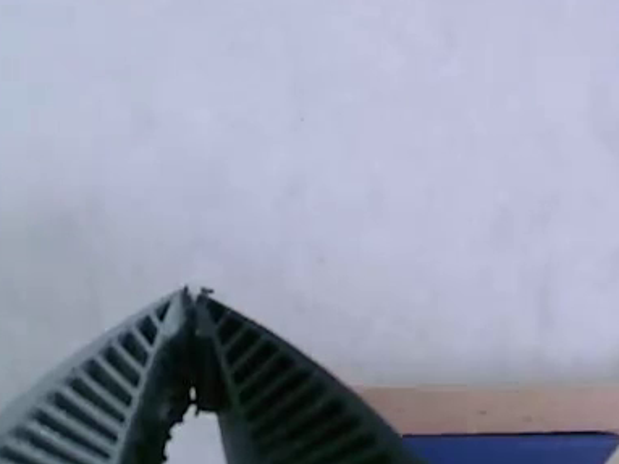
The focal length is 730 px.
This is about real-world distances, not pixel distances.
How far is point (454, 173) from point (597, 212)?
0.035 meters

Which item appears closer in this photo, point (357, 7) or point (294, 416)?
point (294, 416)

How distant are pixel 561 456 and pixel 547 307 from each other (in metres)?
0.032

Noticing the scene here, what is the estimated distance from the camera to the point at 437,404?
0.168 m

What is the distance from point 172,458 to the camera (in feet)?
0.512

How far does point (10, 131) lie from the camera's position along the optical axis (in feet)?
0.532

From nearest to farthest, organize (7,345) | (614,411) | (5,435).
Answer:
1. (5,435)
2. (7,345)
3. (614,411)

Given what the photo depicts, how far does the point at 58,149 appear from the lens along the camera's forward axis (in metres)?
0.164

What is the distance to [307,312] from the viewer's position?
0.549 feet

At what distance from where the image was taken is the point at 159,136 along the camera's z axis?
16.9 centimetres

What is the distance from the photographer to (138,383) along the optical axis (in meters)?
0.104

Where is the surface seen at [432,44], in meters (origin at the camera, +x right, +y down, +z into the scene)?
(0.031, -0.047, 0.186)

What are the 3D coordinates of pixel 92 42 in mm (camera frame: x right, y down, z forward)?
(-52, -46, 170)

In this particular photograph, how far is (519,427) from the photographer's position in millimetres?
170

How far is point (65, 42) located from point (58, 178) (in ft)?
0.111

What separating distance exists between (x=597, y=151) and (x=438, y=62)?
1.74 inches
